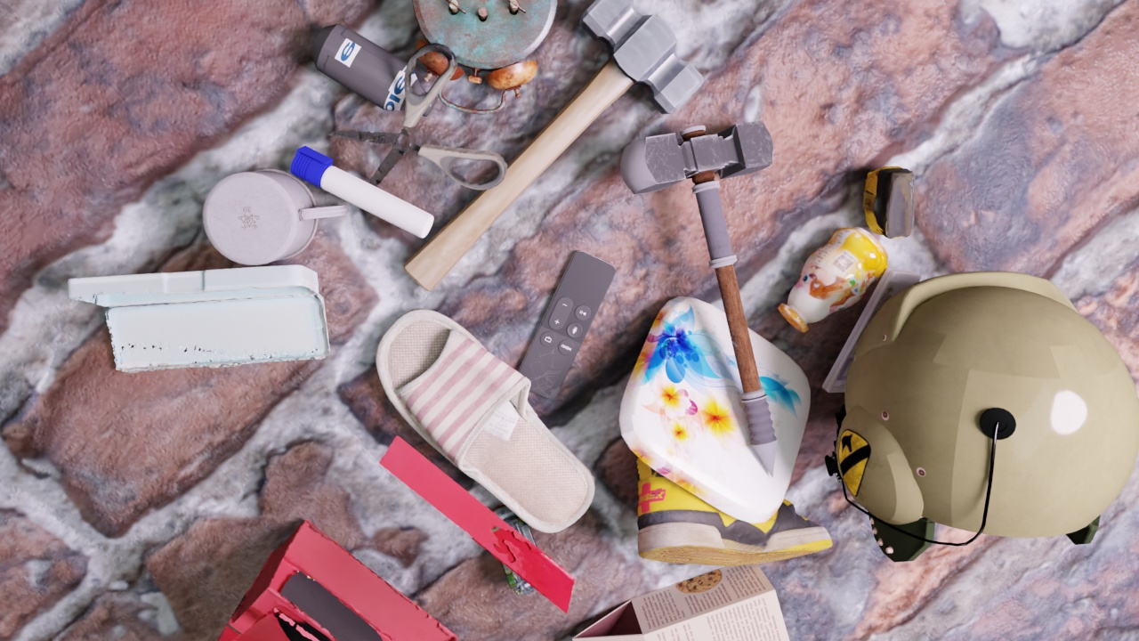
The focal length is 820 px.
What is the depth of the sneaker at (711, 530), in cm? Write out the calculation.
Opposite edges: (637, 490), (832, 544)
Physical size across the line of sight ≈ 20.1 cm
Size in the image = √((832 − 637)² + (544 − 490)²) = 202 px
Depth = focal length × physical size / size in the image = 820 × 20.1 / 202 = 81.6 cm
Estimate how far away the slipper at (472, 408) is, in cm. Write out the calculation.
Opposite edges: (382, 337), (590, 503)
Physical size across the line of sight ≈ 25.4 cm
Size in the image = √((590 − 382)² + (503 − 337)²) = 266 px
Depth = focal length × physical size / size in the image = 820 × 25.4 / 266 = 78.3 cm
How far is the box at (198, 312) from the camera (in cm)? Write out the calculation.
Opposite edges: (68, 296), (318, 279)
Physical size across the line of sight ≈ 22.5 cm
Size in the image = √((318 − 68)² + (296 − 279)²) = 251 px
Depth = focal length × physical size / size in the image = 820 × 22.5 / 251 = 73.5 cm
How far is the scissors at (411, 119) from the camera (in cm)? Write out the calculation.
Opposite edges: (409, 59), (504, 179)
Physical size across the line of sight ≈ 13.3 cm
Size in the image = √((504 − 409)² + (179 − 59)²) = 153 px
Depth = focal length × physical size / size in the image = 820 × 13.3 / 153 = 71.3 cm
